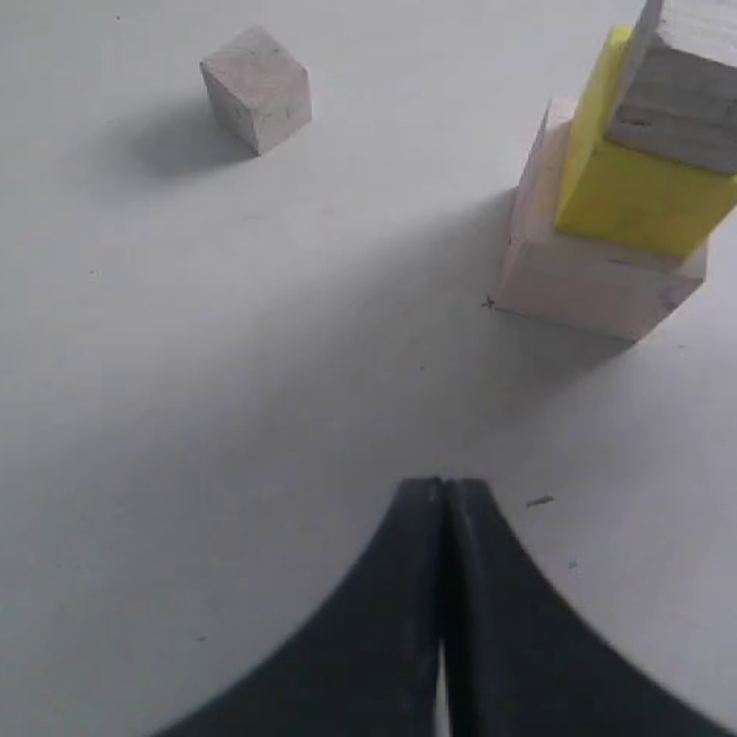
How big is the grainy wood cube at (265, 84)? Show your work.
Physical size ≈ 5.7 cm
Endpoints: (216, 118), (299, 61)
Size in pixels = √((299 − 216)² + (118 − 61)²) = 101 px
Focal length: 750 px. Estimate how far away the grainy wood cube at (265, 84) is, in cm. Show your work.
Depth = focal length × physical size / size in pixels = 750 × 5.7 / 101 = 42.3 cm
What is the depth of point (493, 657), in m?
0.07
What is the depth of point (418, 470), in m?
0.37
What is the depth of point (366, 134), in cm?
43.0
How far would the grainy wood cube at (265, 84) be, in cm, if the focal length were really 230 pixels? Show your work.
Depth = focal length × physical size / size in pixels = 230 × 5.7 / 101 = 13.0 cm
